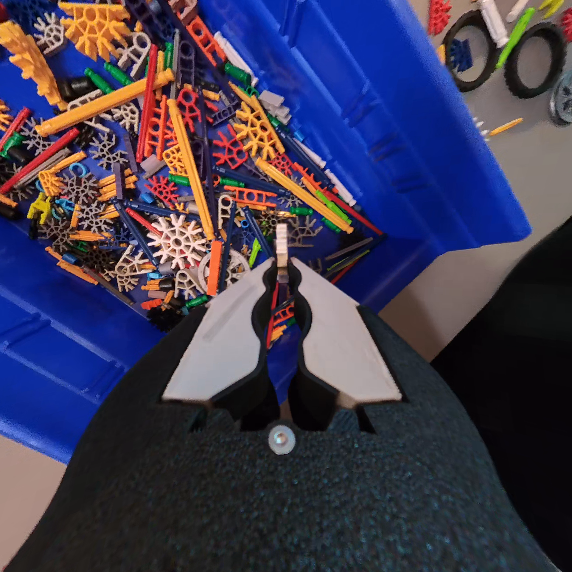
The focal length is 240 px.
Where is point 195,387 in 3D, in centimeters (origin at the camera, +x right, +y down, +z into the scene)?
(-2.5, 2.8, 6.6)

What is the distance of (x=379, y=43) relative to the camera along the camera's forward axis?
88mm

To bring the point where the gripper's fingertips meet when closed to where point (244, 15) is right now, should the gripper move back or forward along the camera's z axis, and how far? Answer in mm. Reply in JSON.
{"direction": "back", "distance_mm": 29}

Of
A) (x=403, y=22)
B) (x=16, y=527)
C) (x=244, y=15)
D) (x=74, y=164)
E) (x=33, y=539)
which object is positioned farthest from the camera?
(x=16, y=527)

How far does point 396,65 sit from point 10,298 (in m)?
0.212

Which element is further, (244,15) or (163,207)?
(163,207)

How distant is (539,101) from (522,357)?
0.206m

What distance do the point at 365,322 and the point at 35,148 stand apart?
0.222 metres

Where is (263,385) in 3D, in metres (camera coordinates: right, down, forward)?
(-0.007, 0.032, 0.076)

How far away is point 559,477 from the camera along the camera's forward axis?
0.537 ft

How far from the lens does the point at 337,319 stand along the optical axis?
8.9 cm

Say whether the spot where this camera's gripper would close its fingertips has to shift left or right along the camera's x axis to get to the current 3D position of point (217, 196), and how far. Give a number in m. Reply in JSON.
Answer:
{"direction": "left", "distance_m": 0.049}

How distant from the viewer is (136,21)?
5.56 inches

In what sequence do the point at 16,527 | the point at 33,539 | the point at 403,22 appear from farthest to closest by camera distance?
the point at 16,527 → the point at 403,22 → the point at 33,539

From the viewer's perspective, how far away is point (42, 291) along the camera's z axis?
0.143 m

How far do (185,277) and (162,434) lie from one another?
0.142 m

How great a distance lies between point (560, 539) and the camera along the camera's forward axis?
0.164 m

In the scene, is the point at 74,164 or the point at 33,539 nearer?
the point at 33,539

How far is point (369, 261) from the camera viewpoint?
0.618 ft

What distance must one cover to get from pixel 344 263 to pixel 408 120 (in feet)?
0.337

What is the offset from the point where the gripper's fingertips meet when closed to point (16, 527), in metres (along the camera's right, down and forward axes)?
(-0.260, 0.248, 0.079)

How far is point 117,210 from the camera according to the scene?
0.526 feet

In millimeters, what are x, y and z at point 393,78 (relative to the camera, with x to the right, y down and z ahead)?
(42, -82, 95)

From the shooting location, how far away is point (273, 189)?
6.62 inches

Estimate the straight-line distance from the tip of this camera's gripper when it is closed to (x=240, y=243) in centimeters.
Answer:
5.2

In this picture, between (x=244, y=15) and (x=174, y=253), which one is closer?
(x=244, y=15)

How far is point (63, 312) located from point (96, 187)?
8.2cm
